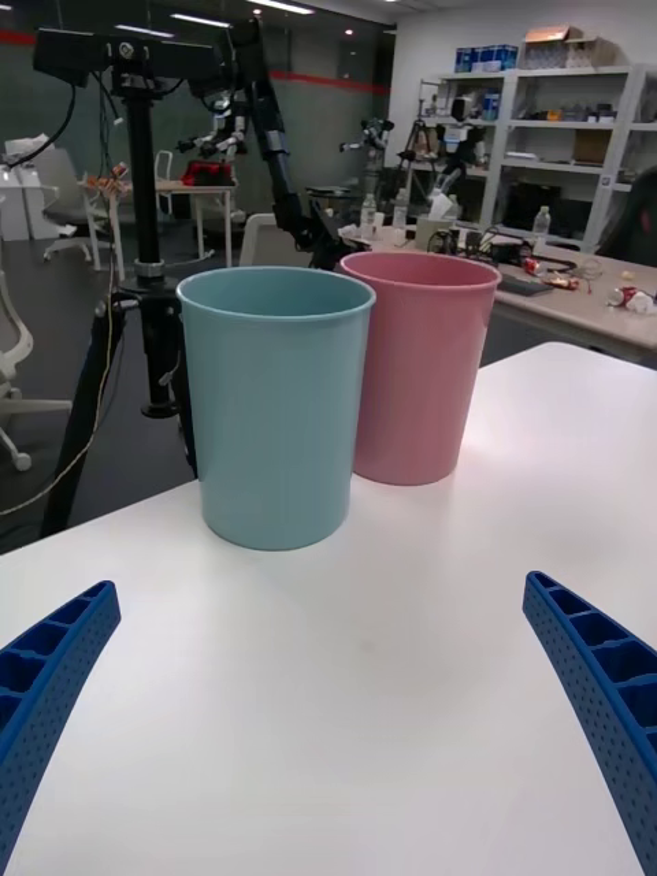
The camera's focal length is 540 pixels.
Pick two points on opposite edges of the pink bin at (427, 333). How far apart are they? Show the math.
Physical size ≈ 26.3 cm
Edge pixels: (420, 253), (420, 483)
Size in the image = 483 − 253 = 230 px
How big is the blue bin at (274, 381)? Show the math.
Physical size ≈ 26.8 cm
Edge pixels: (276, 267), (276, 549)
Size in the image = 549 − 267 = 282 px
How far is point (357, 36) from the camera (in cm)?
729.9
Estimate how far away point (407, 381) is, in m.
0.534
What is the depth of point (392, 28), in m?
7.517
